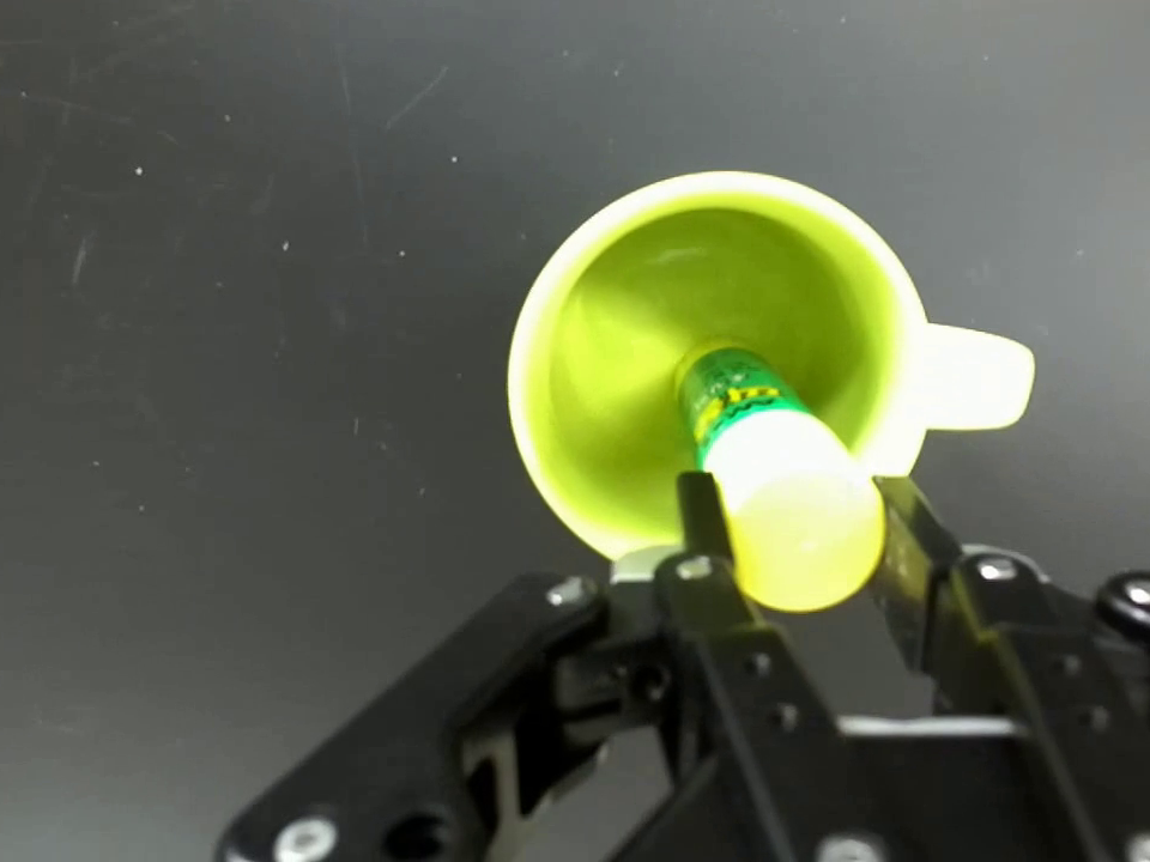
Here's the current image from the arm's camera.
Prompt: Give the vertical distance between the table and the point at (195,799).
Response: Approx. 0.0 centimeters

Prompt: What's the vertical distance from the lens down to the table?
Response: Approx. 27.2 centimeters

